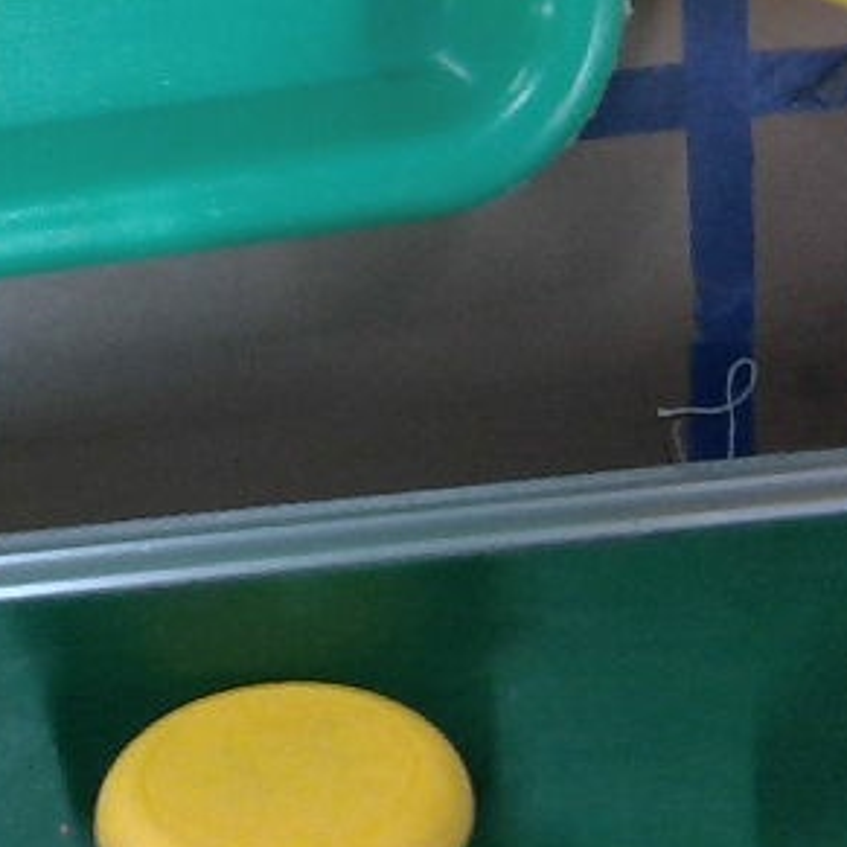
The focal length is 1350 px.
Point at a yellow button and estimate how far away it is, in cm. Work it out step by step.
Position in the image: (280, 813)
Opposite edges: (97, 813), (472, 813)
Apparent size = 472 − 97 = 375 px
Real size ≈ 4.1 cm
Depth = focal length × real size ÷ apparent size = 1350 × 4.1 ÷ 375 = 14.8 cm
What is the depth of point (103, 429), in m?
0.224
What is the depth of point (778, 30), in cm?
20.6
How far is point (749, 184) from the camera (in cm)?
21.2
